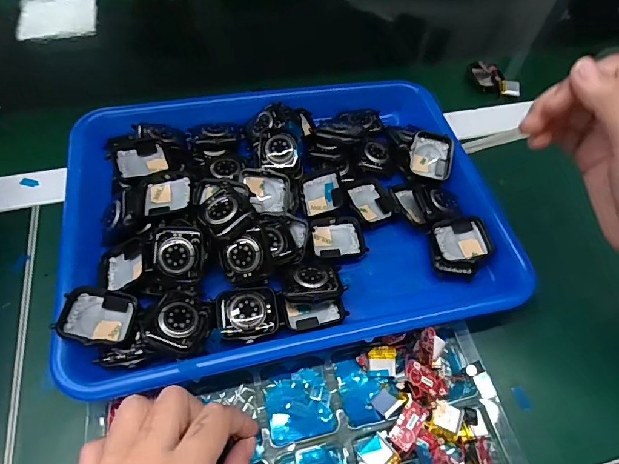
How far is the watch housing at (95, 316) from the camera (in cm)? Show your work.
Edge pixels: (52, 327), (134, 327)
Real span ≈ 5.2 cm
Span in the image = 134 - 52 = 82 px
Focal length ≈ 410 px
Distance from the camera = focal length * real span / span in the image = 410 * 5.2 / 82 = 26.0 cm
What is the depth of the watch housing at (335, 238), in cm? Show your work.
Edge pixels: (310, 241), (364, 241)
Real span ≈ 4.3 cm
Span in the image = 364 - 310 = 54 px
Distance from the camera = focal length * real span / span in the image = 410 * 4.3 / 54 = 32.6 cm
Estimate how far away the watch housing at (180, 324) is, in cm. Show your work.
Edge pixels: (140, 323), (211, 323)
Real span ≈ 4.5 cm
Span in the image = 211 - 140 = 71 px
Distance from the camera = focal length * real span / span in the image = 410 * 4.5 / 71 = 26.0 cm
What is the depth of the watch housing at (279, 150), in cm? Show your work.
Edge pixels: (281, 129), (281, 173)
Real span ≈ 3.8 cm
Span in the image = 173 - 129 = 44 px
Distance from the camera = focal length * real span / span in the image = 410 * 3.8 / 44 = 35.4 cm
